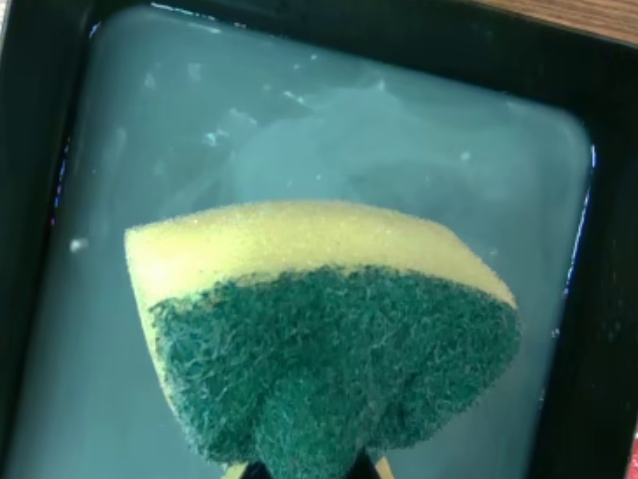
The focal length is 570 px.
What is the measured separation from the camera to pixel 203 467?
183 millimetres

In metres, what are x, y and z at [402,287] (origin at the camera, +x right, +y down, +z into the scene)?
(0.011, 0.006, 0.075)

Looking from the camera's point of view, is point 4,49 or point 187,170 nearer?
point 4,49

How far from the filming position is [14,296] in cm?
16.3

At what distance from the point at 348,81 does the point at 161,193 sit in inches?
2.79

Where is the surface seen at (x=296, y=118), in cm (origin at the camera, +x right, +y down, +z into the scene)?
(-0.7, -3.9, 18.7)

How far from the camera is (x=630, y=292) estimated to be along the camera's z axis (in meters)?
0.170

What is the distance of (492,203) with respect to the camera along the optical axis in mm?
194

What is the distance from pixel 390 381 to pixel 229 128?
0.125m

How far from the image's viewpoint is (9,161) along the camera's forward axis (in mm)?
149

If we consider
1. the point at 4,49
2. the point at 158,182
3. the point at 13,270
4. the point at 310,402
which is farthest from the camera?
the point at 158,182

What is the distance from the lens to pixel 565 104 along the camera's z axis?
0.192 metres

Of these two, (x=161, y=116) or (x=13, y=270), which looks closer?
(x=13, y=270)

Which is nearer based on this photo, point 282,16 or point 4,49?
point 4,49

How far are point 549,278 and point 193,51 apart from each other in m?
0.141

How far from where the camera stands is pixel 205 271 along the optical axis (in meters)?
0.074

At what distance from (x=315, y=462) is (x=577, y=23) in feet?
0.622

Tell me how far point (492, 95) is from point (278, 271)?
0.479 feet

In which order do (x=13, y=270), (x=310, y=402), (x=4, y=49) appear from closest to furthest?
(x=310, y=402), (x=4, y=49), (x=13, y=270)

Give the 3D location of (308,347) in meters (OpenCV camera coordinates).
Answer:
(-0.001, 0.014, 0.074)

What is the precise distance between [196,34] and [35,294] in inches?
3.80

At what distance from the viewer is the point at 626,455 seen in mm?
158

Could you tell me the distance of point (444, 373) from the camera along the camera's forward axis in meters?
0.081
